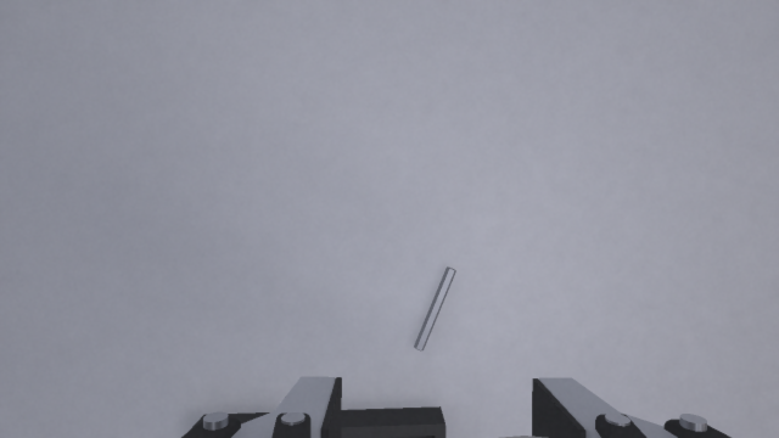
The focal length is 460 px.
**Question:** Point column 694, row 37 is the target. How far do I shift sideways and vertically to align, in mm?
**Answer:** 142 right, 142 up

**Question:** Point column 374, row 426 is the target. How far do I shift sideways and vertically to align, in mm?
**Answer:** 19 left, 45 down

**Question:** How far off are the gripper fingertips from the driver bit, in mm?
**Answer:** 105

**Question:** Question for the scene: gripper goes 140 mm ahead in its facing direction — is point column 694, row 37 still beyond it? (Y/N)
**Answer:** N.

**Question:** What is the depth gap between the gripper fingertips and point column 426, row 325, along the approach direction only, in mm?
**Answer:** 104

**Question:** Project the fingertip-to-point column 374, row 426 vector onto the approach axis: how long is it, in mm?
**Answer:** 89

